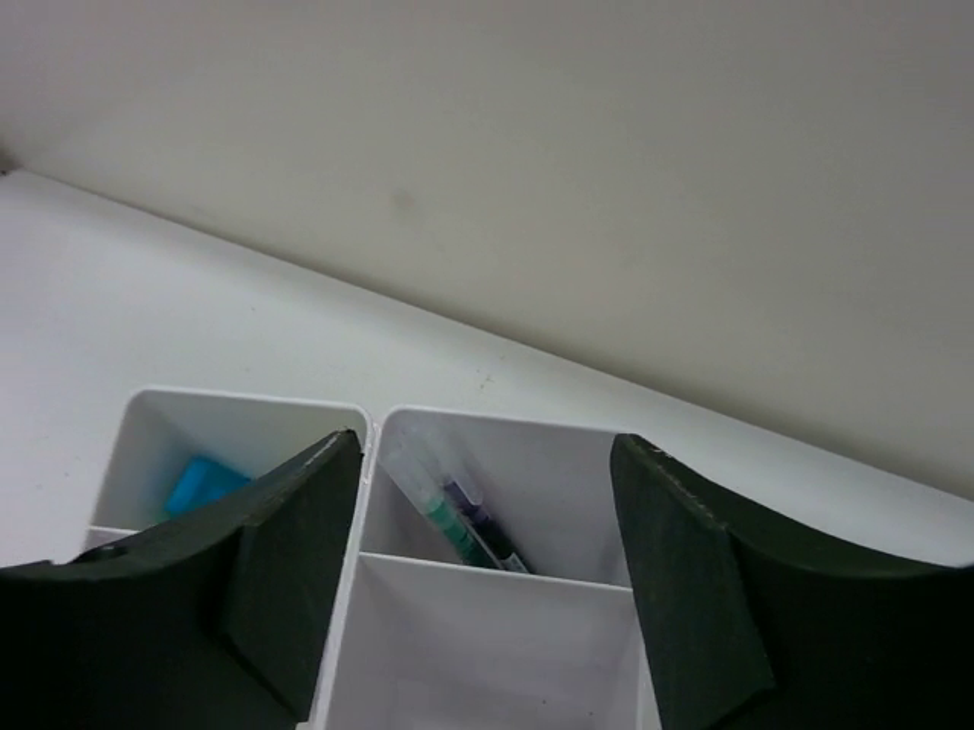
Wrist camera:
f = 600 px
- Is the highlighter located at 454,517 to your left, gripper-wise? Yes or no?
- yes
